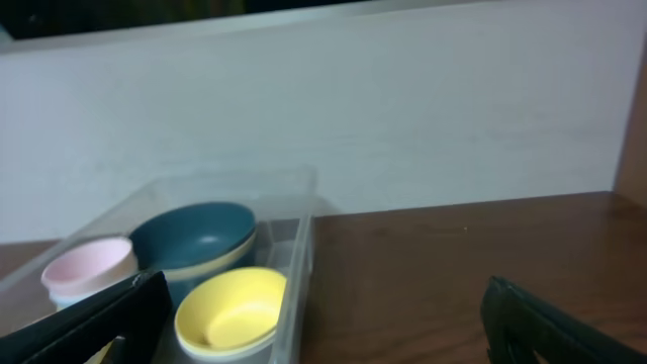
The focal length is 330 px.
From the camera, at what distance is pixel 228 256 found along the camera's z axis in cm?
37.8

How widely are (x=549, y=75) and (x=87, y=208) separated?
34.78 inches

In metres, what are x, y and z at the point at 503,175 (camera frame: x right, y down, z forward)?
(0.354, -0.010, 0.630)

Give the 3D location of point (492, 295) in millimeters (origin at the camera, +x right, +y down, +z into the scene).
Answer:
(48, 32, 90)

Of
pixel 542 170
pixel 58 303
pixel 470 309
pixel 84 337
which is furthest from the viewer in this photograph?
pixel 542 170

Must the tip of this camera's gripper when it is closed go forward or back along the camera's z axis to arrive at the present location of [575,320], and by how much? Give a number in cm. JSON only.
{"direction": "back", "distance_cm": 2.7}

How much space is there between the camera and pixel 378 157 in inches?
24.13

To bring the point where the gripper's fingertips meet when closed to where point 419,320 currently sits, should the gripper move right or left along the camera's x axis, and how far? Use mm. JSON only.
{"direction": "right", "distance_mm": 114}

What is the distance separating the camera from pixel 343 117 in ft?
1.913

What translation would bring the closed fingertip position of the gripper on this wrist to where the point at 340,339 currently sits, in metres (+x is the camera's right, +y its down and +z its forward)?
(0.022, 0.142, 0.270)

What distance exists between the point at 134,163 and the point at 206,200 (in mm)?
176

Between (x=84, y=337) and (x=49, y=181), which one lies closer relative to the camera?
(x=84, y=337)

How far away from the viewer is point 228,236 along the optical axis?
0.496m

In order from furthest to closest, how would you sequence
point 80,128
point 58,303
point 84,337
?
point 80,128
point 58,303
point 84,337

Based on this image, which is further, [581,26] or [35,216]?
[35,216]

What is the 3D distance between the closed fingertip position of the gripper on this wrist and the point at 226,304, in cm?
30.8

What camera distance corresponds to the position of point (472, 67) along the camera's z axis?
560mm

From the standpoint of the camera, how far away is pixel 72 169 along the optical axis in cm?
59.5

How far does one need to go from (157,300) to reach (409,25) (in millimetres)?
559

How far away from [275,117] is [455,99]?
319 millimetres

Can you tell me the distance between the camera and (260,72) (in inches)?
21.48

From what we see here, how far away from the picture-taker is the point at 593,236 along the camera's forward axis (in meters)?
0.501

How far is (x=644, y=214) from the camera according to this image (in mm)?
543

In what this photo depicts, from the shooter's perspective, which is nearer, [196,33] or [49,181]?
[196,33]

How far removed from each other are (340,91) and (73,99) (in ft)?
1.493

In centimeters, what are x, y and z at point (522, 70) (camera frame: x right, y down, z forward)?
(35.1, -19.2, 56.5)

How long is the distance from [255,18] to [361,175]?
0.331m
